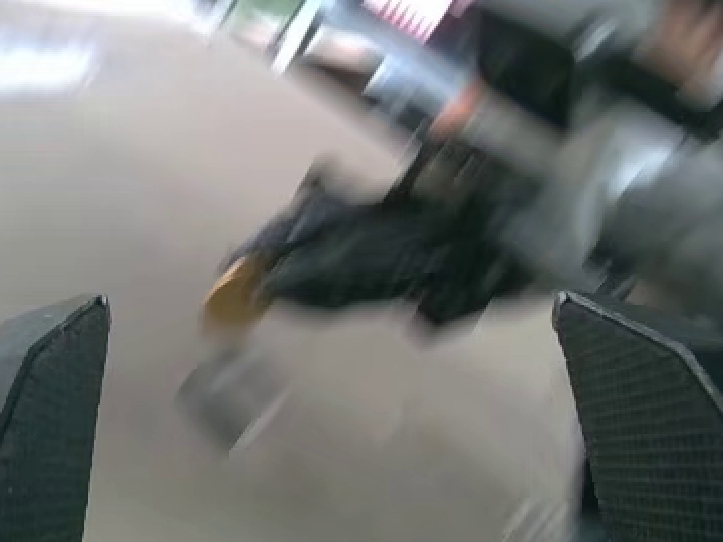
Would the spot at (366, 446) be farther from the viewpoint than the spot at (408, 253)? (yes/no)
Yes

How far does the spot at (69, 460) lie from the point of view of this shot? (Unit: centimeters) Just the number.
8.0

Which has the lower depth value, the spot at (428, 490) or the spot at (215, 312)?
spot at (215, 312)

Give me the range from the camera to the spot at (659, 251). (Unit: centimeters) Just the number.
33.2

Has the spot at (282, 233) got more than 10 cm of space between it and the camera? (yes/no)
Yes

